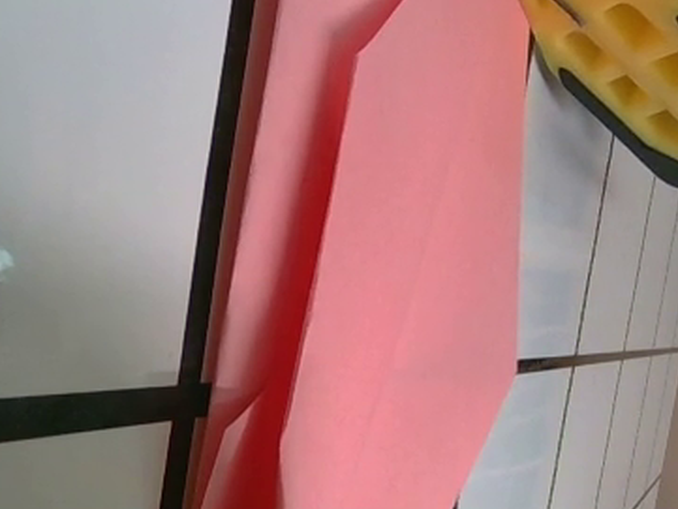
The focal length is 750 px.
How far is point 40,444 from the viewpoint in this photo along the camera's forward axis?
63 mm

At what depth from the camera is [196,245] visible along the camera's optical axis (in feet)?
0.258

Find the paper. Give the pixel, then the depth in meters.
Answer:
(414, 237), 0.122 meters

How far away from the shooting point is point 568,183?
0.211 meters

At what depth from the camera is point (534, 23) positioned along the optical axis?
161 mm

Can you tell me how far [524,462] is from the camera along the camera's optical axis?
21.5 centimetres

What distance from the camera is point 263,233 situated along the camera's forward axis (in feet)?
0.288

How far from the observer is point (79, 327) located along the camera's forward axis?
6.6 cm

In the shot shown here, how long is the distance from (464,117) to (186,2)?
0.235 ft

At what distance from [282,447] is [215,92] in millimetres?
46

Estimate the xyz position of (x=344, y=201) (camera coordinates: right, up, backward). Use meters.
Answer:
(0.001, 0.007, -0.102)

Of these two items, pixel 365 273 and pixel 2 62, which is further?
pixel 365 273

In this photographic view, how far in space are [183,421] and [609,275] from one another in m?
0.231

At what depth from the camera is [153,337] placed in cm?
7.4

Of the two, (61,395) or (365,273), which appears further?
(365,273)

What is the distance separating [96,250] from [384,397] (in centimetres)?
6.7

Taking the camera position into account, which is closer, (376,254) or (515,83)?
(376,254)

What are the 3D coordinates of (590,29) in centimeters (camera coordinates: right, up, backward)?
(4.7, 4.2, -14.9)
